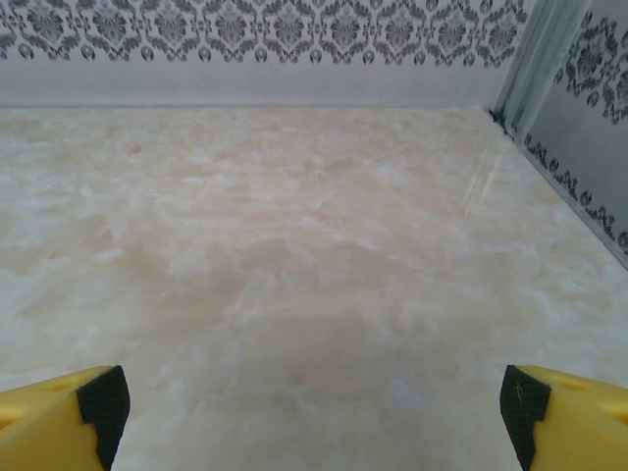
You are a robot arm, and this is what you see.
Input: Which lies at a shorter distance from the camera: the spot at pixel (239, 413) or the spot at pixel (460, 214)? Reply in plain English.
Output: Going with the spot at pixel (239, 413).
Input: Ranking the spot at pixel (180, 198) and the spot at pixel (140, 357) by distance from the camera, which comes out farther? Reply in plain English.
Output: Farther: the spot at pixel (180, 198)
Input: I want to know how far the spot at pixel (400, 298) is from the camera. Reply in plain English.
Output: That's 244 millimeters.
